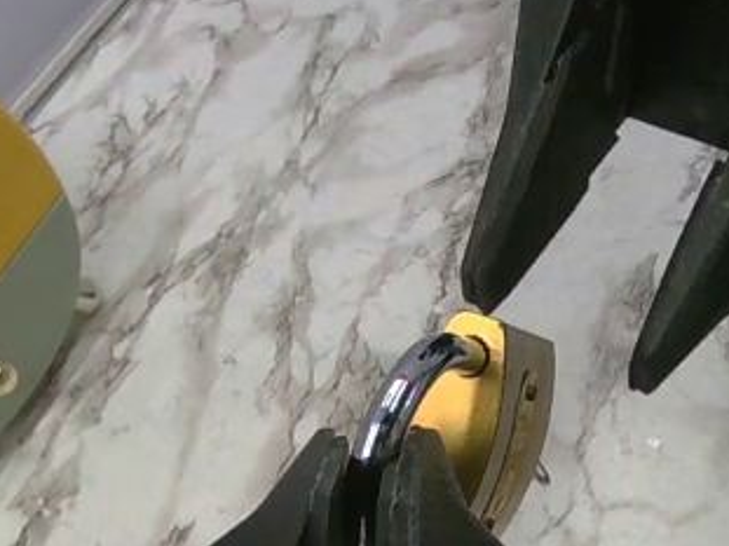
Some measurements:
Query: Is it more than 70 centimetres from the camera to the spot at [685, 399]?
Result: no
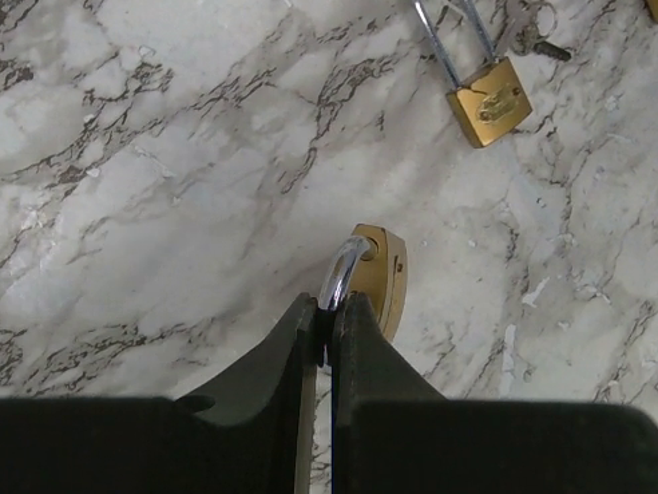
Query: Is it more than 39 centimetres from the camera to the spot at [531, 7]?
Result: no
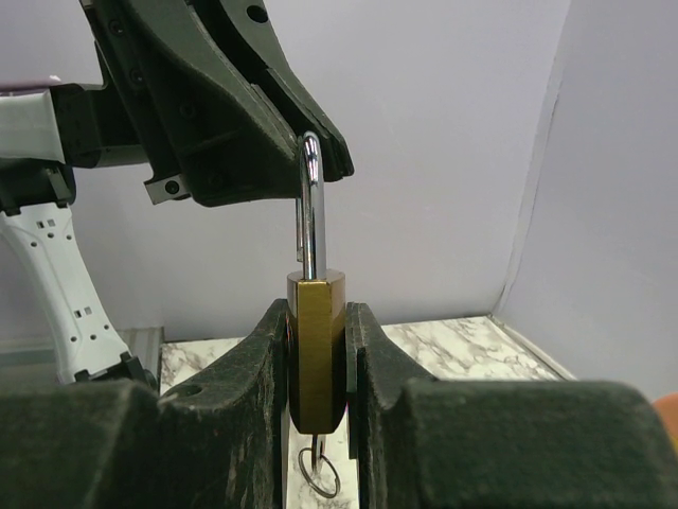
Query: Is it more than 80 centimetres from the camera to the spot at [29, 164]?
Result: no
